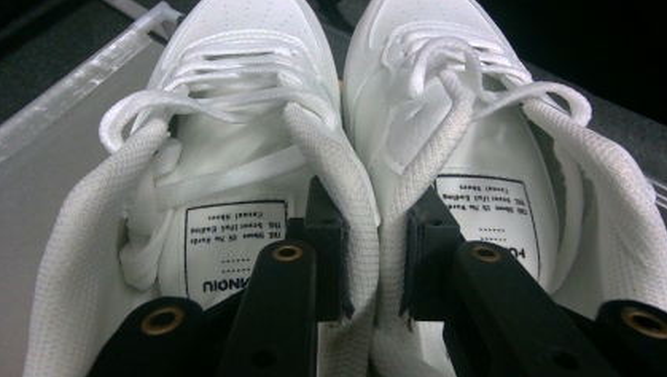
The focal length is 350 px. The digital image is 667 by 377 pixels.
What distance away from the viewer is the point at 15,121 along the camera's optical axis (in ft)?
0.760

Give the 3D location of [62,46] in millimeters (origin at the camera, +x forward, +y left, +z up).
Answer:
(1283, 1011, 530)

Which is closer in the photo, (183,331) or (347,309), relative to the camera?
(183,331)

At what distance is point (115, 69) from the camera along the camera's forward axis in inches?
10.25

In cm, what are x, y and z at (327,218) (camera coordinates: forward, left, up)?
(8.2, 0.1, -0.7)

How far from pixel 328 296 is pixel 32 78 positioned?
161.0 centimetres

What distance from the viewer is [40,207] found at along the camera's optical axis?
218 millimetres

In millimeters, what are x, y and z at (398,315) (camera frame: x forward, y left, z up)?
(85, -16, -31)

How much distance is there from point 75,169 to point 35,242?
50 millimetres

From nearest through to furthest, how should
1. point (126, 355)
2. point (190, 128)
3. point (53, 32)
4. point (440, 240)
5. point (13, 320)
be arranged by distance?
point (126, 355)
point (440, 240)
point (190, 128)
point (13, 320)
point (53, 32)

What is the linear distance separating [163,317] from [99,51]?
0.916 feet

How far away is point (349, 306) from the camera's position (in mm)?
82

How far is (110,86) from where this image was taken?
254 mm

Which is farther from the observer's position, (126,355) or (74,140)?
(74,140)

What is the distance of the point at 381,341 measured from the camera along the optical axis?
85mm

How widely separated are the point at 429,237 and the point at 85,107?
0.272 metres

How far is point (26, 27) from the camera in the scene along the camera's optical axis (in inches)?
52.11

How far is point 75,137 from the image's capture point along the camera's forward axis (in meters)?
0.238

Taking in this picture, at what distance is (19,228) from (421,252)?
0.252 meters

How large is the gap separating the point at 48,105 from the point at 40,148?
0.031m

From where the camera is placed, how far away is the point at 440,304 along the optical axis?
80mm

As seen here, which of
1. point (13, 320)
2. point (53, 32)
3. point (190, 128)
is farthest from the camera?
point (53, 32)
